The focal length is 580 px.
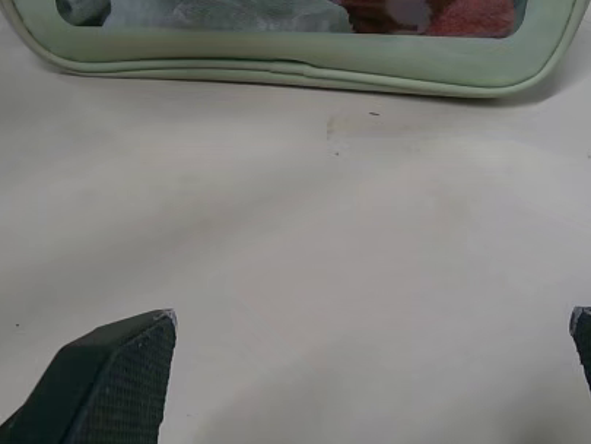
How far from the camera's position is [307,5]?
0.788ft

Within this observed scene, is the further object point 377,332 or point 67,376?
point 377,332

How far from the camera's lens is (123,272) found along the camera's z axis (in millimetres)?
185

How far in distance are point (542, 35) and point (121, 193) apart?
0.581 feet

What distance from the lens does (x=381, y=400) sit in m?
0.145

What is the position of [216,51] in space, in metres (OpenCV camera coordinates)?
(-0.034, -0.074, 0.261)

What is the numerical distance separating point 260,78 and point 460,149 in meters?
0.095

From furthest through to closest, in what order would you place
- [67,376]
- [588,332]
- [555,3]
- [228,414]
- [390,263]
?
1. [555,3]
2. [390,263]
3. [228,414]
4. [588,332]
5. [67,376]

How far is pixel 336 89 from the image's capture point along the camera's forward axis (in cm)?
27.0

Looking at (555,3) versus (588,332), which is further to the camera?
(555,3)

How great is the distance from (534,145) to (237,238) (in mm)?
132

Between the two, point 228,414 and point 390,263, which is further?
point 390,263

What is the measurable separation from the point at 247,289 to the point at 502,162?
0.119 metres

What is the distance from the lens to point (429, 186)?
8.60 inches

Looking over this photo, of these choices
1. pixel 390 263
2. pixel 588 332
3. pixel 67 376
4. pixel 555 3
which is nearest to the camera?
pixel 67 376

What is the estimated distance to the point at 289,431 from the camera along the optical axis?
0.454ft

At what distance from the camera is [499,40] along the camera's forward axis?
0.239 meters

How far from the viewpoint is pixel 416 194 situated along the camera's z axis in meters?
0.214

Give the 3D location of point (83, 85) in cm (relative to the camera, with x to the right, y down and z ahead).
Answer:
(-9.7, -6.3, 27.6)

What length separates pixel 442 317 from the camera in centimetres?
16.6

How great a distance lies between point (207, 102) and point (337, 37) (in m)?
0.063

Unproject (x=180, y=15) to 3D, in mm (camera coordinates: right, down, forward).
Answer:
(-48, -86, 251)

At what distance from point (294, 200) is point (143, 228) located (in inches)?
2.10
